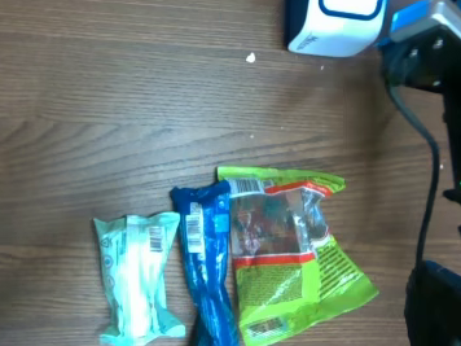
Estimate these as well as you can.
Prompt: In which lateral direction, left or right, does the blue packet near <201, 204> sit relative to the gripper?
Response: Right

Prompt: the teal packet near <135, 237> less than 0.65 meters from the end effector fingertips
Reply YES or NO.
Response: YES

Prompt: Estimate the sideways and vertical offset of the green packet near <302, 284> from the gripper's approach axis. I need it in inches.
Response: Right 4.8 inches / down 9.7 inches

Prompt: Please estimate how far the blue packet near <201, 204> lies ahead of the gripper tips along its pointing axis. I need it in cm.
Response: 27.9 centimeters

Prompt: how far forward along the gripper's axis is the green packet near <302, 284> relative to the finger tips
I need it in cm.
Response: 24.0 centimeters

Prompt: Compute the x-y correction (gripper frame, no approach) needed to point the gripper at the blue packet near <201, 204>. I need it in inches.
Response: Right 0.9 inches / down 7.0 inches

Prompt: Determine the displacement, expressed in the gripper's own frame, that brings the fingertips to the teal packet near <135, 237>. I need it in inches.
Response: Left 1.6 inches / down 7.5 inches / forward 9.6 inches

